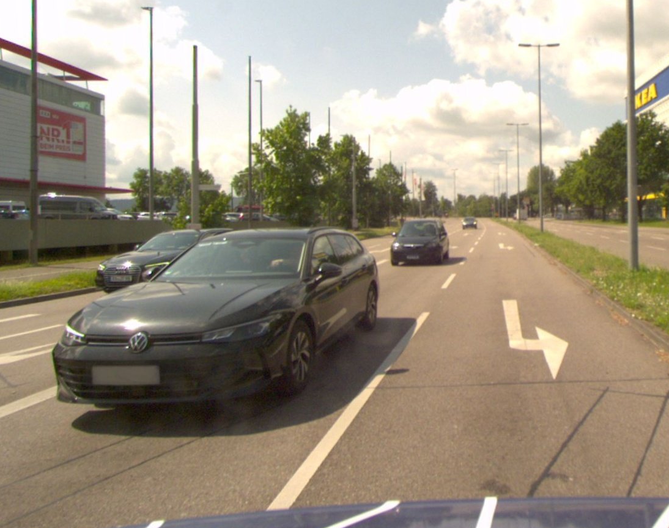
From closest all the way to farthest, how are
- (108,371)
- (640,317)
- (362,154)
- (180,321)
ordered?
(108,371), (180,321), (640,317), (362,154)

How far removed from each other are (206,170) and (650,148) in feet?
192

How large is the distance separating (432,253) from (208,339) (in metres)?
13.5

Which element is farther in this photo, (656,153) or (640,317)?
(656,153)

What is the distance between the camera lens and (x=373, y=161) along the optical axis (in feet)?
197

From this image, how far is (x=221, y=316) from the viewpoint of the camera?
5050mm

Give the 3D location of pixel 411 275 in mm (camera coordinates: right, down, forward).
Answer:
(2306, 343, 16017)

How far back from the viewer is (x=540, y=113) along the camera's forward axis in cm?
3234

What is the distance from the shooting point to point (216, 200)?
33.5 m

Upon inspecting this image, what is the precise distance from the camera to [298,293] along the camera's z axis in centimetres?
579

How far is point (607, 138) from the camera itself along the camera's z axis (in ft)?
223

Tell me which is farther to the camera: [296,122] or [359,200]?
[359,200]

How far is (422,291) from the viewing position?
12701 mm

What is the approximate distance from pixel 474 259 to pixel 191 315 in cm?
1621

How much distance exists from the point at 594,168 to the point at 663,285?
69.1m

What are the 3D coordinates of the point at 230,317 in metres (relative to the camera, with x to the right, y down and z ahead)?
(-0.77, 0.43, 5.11)

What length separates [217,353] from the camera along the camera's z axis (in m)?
4.63

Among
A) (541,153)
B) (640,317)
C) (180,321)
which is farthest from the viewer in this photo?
(541,153)

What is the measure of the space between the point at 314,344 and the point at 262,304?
67 cm

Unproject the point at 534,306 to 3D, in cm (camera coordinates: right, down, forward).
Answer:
(369, 82, 983)

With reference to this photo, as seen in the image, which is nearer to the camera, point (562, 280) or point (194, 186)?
point (562, 280)

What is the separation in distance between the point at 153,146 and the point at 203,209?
7412 millimetres

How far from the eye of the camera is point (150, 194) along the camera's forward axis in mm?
37393
